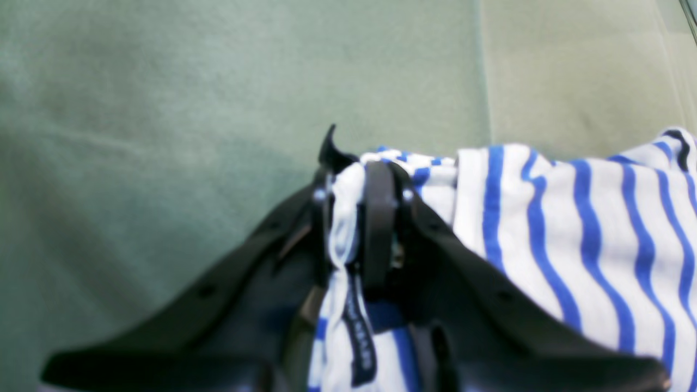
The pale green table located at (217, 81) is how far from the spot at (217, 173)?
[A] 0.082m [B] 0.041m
B
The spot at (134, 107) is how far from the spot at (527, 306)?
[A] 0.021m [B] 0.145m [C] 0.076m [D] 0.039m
B
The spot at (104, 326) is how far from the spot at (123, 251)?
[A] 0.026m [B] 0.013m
A
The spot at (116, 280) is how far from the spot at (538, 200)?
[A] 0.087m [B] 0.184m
B
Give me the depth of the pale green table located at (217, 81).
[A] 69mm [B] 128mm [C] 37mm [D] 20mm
B
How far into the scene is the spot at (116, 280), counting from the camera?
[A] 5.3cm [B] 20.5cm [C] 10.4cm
C
